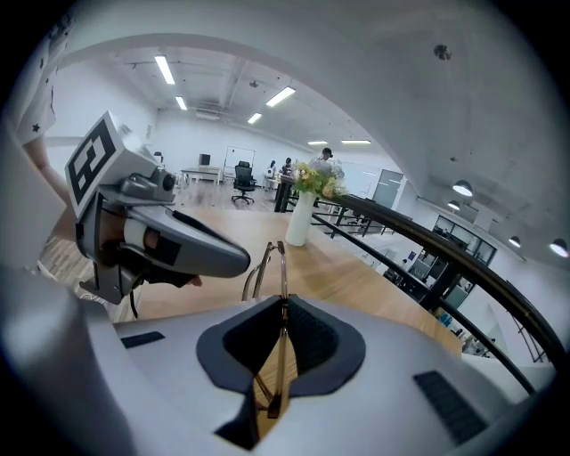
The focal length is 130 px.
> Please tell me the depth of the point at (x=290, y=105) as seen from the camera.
It's 132.9 inches away.
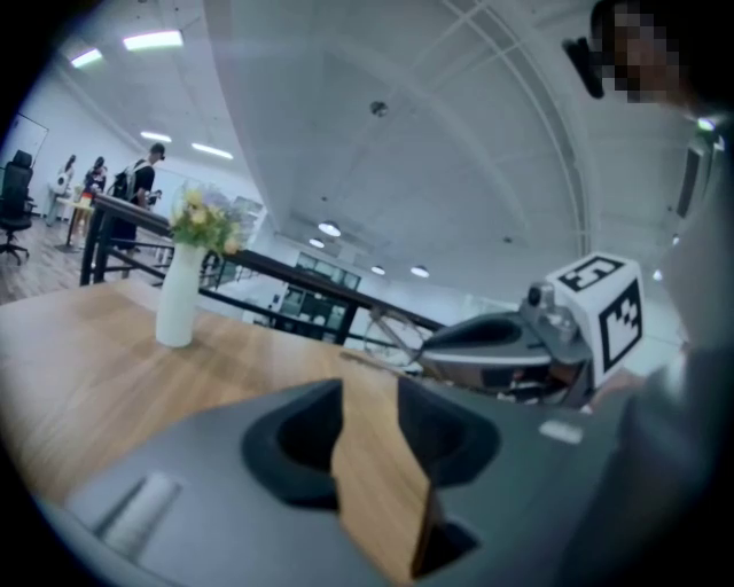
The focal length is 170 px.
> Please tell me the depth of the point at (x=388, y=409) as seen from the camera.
It's 15.8 inches away.
